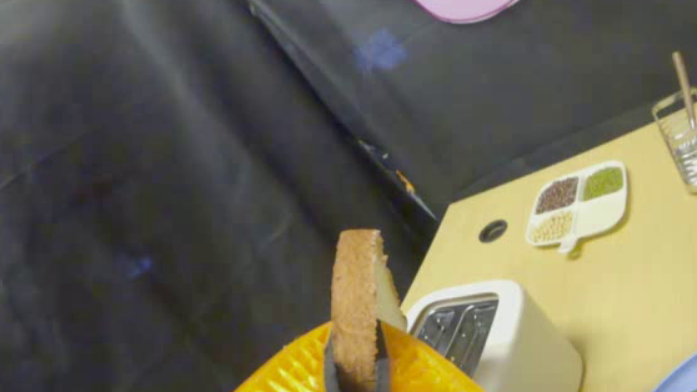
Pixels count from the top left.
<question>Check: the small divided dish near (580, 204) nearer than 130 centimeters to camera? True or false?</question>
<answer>True</answer>
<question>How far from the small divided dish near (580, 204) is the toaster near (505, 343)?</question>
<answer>40 centimeters</answer>
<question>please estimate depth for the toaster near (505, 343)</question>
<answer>24 centimeters</answer>
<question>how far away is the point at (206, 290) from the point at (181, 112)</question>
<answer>37 centimeters</answer>
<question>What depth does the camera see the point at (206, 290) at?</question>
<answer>65 centimeters</answer>
